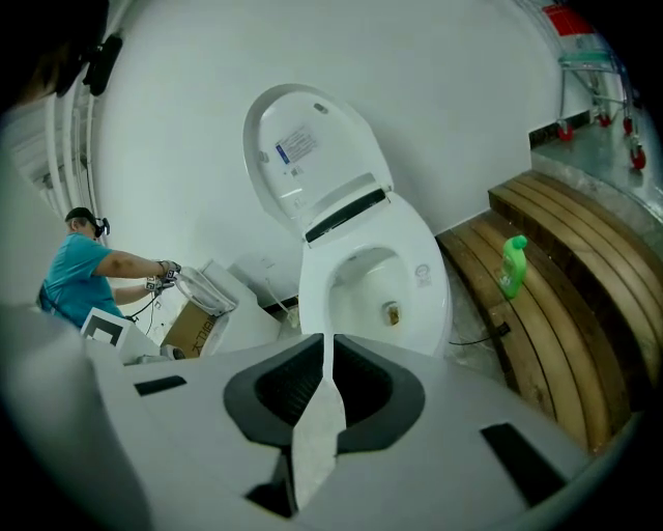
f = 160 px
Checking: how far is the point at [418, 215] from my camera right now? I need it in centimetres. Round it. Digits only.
35
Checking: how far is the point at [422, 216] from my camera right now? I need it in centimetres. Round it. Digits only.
66
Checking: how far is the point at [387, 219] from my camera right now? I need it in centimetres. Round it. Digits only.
41
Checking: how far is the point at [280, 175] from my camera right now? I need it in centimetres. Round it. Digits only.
53
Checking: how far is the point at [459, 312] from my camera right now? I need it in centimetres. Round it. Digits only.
51
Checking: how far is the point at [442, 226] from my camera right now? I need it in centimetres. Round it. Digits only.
68
